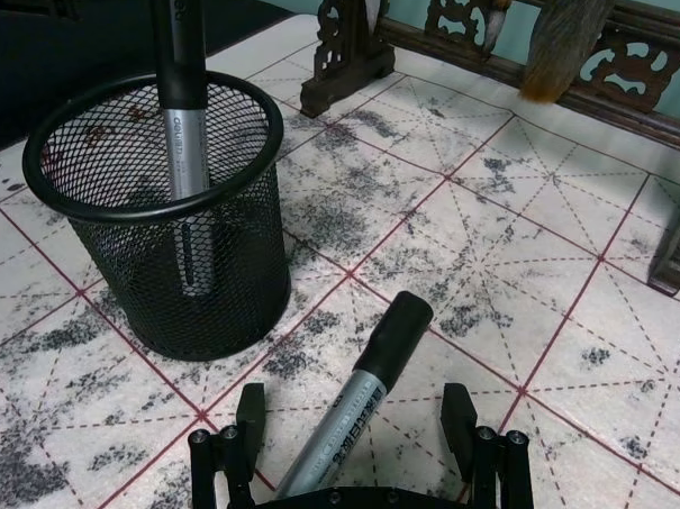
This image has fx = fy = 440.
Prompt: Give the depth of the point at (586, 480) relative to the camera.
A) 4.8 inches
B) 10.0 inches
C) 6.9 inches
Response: C

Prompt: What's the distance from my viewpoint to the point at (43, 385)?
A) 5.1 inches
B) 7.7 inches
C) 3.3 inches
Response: B

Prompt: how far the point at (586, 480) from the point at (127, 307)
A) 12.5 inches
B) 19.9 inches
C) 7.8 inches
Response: C

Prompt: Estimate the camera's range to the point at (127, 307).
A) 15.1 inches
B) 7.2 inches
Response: B

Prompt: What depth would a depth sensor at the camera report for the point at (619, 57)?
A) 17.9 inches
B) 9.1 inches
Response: B

